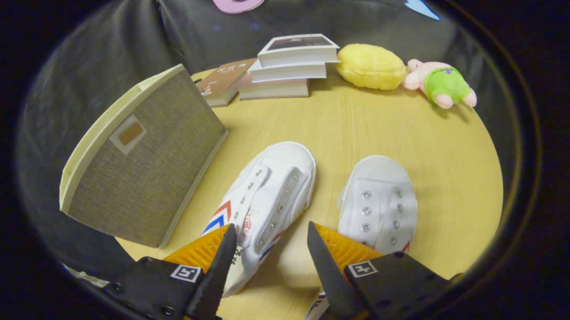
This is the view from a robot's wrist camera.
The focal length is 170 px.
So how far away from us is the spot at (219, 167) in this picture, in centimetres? The distance between the lens and the spot at (219, 167) is 27 cm.
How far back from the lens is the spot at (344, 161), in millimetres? From the lens, the spot at (344, 161) is about 238 mm away.
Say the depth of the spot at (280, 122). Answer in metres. From where the picture was taken, the spot at (280, 122) is about 0.31 m away.
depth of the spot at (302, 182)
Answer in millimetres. From where the picture was taken, the spot at (302, 182) is about 179 mm away.
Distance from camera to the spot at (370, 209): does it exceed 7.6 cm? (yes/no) Yes.
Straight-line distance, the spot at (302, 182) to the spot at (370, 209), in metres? The straight-line distance between the spot at (302, 182) and the spot at (370, 209) is 0.08 m.
